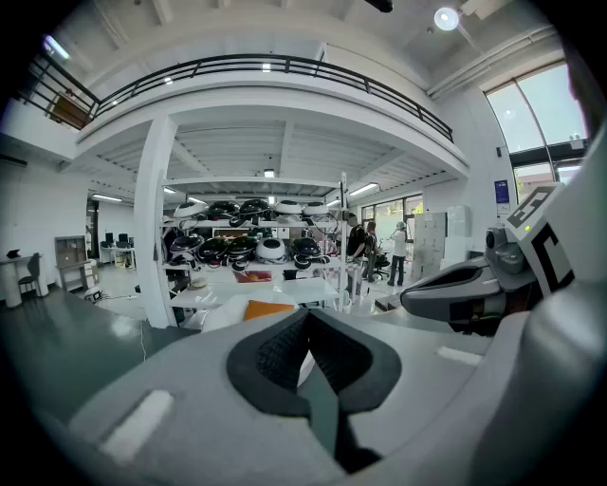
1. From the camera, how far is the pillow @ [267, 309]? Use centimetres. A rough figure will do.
105 cm
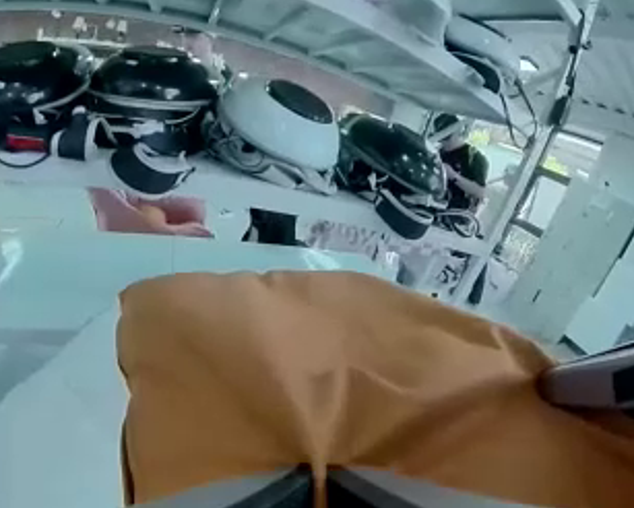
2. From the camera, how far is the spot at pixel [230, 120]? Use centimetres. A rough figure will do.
68 cm
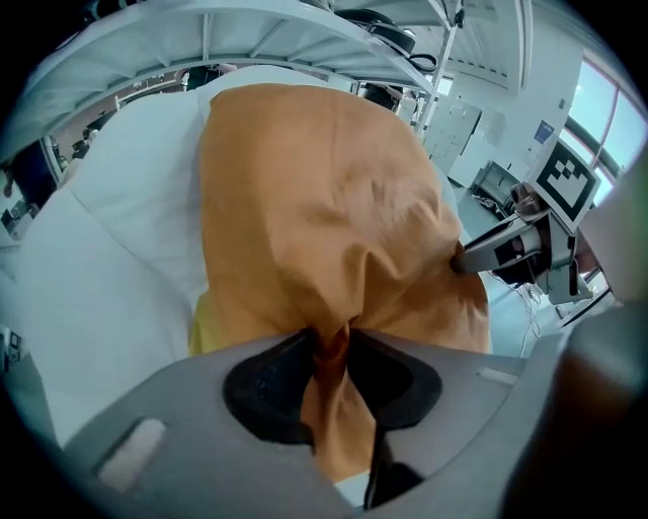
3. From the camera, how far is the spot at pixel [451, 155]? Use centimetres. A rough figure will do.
224 cm
